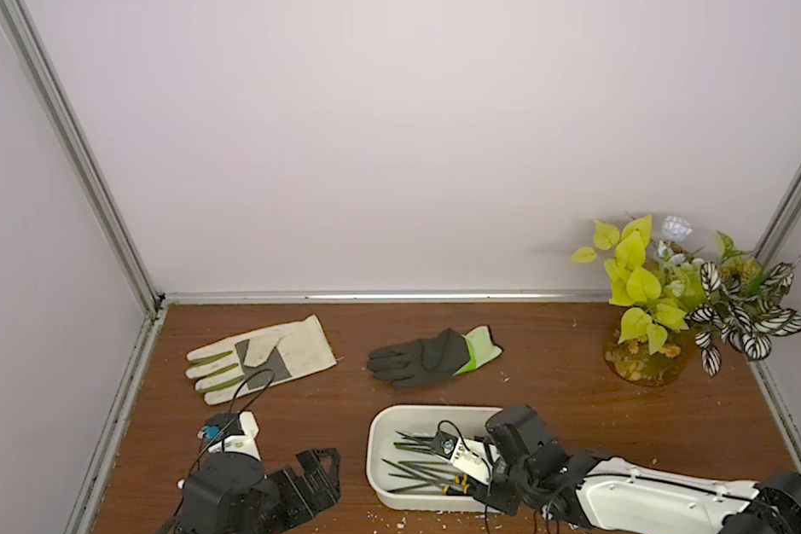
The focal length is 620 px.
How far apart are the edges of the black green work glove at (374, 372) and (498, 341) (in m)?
0.241
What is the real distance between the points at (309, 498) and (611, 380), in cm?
66.3
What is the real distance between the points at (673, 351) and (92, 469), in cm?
100.3
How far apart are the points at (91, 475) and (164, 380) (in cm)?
19.7
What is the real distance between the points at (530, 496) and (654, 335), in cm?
35.6
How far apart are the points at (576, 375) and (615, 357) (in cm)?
7.6
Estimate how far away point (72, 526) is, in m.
0.999
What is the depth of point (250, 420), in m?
0.699
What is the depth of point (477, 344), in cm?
115.6
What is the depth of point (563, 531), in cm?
92.9
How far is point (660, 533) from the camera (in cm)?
58.5
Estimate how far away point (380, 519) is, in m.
0.944
